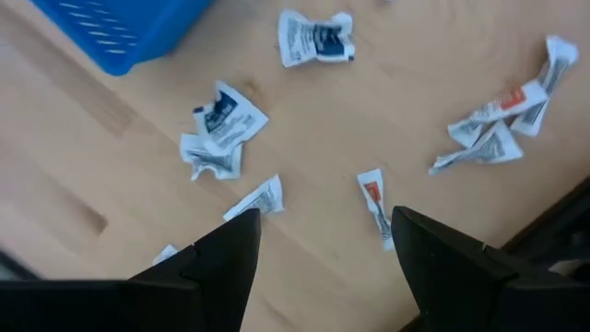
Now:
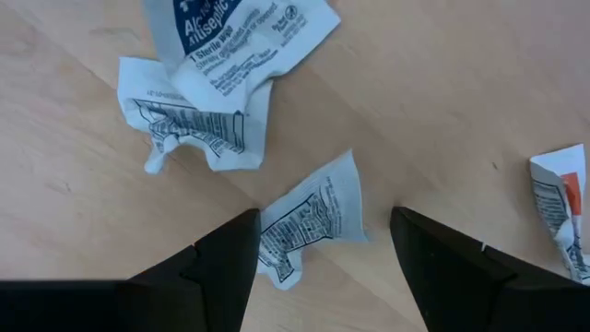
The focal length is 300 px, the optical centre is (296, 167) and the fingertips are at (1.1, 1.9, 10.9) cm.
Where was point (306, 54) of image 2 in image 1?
[256, 132]
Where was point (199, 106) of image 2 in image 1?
[212, 153]
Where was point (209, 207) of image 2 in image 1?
[216, 198]
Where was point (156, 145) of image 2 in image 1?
[195, 169]
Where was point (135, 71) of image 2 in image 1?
[187, 139]
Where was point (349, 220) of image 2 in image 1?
[278, 202]
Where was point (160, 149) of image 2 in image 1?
[197, 170]
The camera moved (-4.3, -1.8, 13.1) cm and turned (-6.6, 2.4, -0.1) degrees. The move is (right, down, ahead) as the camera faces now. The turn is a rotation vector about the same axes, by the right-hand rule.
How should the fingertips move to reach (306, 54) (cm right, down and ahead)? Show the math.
Match in image 1: (256, 132)
Lens distortion: small
With the camera's turn undone = (256, 132) rotated by (6.6, -2.4, 0.1) degrees = (242, 96)
Parallax in x = 242 - 306 = -64 px
Pixels from centre = 242 - 296 = -54 px
Depth = (focal length * move right - pixels from centre * move ahead) / parallax = (300 * (-4.3) - (-54) * 13.1) / (-64) = (-1290 - (-707.4)) / (-64) = -582.6 / (-64) = 9.1 cm
Right of the camera = (x - centre x) * depth / focal length = (306 - 296) * 9.1 / 300 = 0.3 cm
Down from the camera = (y - centre y) * depth / focal length = (54 - 167) * 9.1 / 300 = -3.4 cm
From the fingertips = (right, down, depth) - fingertips = (0.3, -3.4, 9.1) - (1.1, 1.9, 10.9) = (-0.8, -5.3, -1.8) cm
Between the fingers? no
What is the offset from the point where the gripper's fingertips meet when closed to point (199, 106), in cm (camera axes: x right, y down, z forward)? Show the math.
Match in image 1: (212, 153)
Lens distortion: small, but the shift is too small to rely on once the turn is undone
Depth ≈ 9.2 cm
Right of the camera = (x - centre x) * depth / focal length = (199 - 296) * 9.2 / 300 = -3.0 cm
Down from the camera = (y - centre y) * depth / focal length = (106 - 167) * 9.2 / 300 = -1.9 cm
From the fingertips = (right, down, depth) - fingertips = (-3.0, -1.9, 9.2) - (1.1, 1.9, 10.9) = (-4.1, -3.8, -1.7) cm
Between the fingers? no
